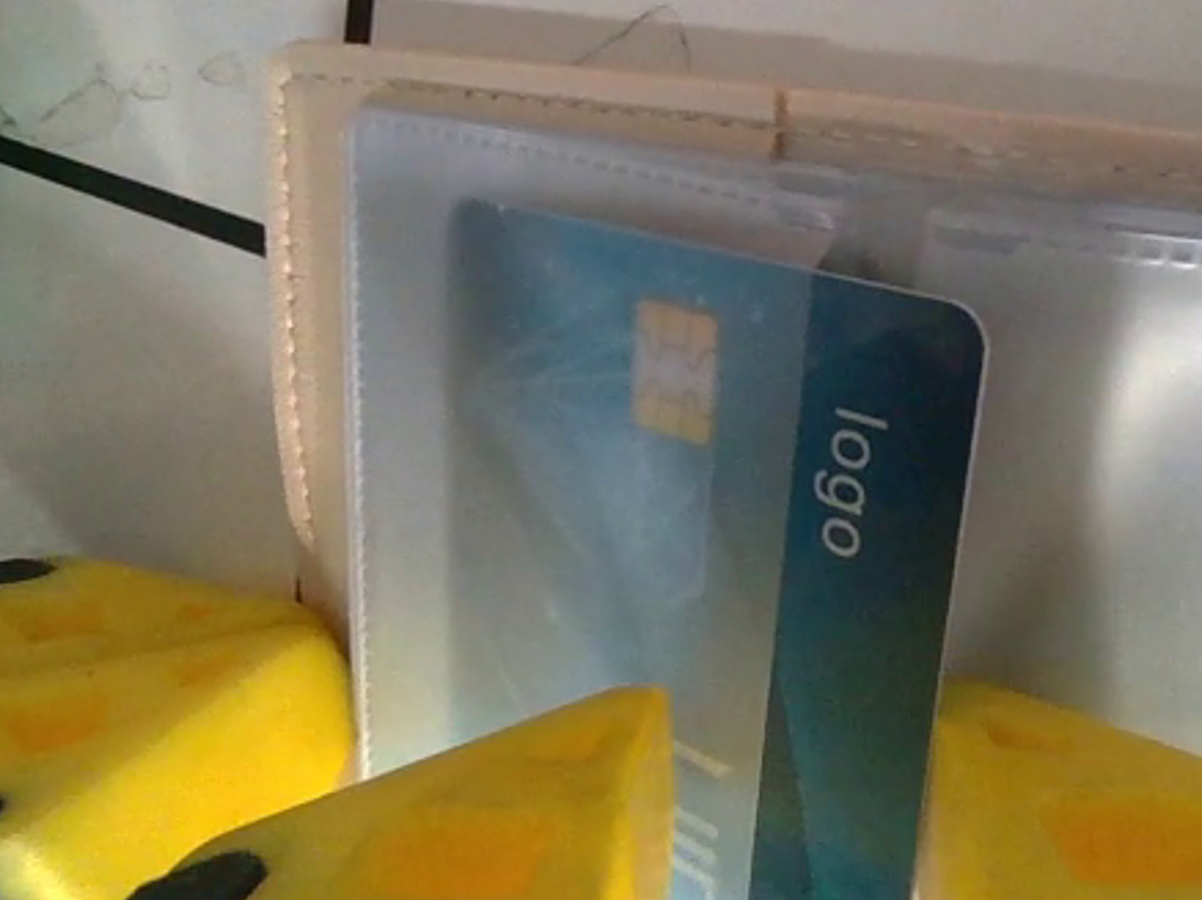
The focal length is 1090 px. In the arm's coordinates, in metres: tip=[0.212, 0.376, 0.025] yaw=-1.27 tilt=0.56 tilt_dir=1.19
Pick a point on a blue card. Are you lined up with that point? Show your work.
Blue card: pixel (711, 499)
Going straight down, the gripper lands at: (785, 743)
Offset right in the picture ≈ -0.006 m
Offset up in the picture ≈ 0.021 m
Picture right, in the arm's axes = (cos(yaw), sin(yaw)) = (cos(-1.27), sin(-1.27)) = (0.296, -0.955)
Picture up, in the arm's axes = (-sin(yaw), cos(yaw)) = (0.955, 0.296)
Move = offset right × picture right + offset up × picture up = -0.006 × (0.296, -0.955) + 0.021 × (0.955, 0.296) = (0.018, 0.012) m
Goal = tip + move = (0.212, 0.376) + (0.018, 0.012) = (0.230, 0.388) m
Distance to move = √(0.018² + 0.012²) = 0.022 m
Lined up (within 0.02 m)? 0.022 ≥ 0.02, so no
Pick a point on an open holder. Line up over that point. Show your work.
Open holder: pixel (545, 114)
Going straight down, the gripper lands at: (785, 743)
Offset right in the picture ≈ -0.026 m
Offset up in the picture ≈ 0.055 m
Picture right, in the arm's axes = (cos(yaw), sin(yaw)) = (cos(-1.27), sin(-1.27)) = (0.296, -0.955)
Picture up, in the arm's axes = (-sin(yaw), cos(yaw)) = (0.955, 0.296)
Move = offset right × picture right + offset up × picture up = -0.026 × (0.296, -0.955) + 0.055 × (0.955, 0.296) = (0.045, 0.041) m
Goal = tip + move = (0.212, 0.376) + (0.045, 0.041) = (0.257, 0.417) m
Distance to move = √(0.045² + 0.041²) = 0.061 m
Lined up before moving (within 0.02 m)? 0.061 ≥ 0.02, so no
